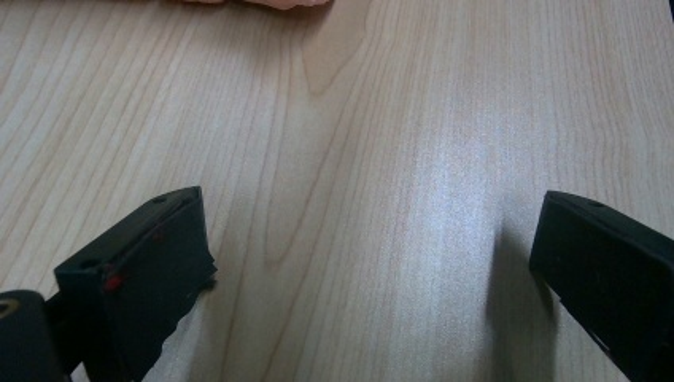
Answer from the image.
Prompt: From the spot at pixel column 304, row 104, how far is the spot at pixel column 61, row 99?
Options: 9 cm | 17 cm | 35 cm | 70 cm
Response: 9 cm

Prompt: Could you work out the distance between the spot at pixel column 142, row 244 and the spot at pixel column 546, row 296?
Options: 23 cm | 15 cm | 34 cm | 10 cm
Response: 10 cm

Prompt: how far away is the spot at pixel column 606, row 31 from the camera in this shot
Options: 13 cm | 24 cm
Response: 13 cm

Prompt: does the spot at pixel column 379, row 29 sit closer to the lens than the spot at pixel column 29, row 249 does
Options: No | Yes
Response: No

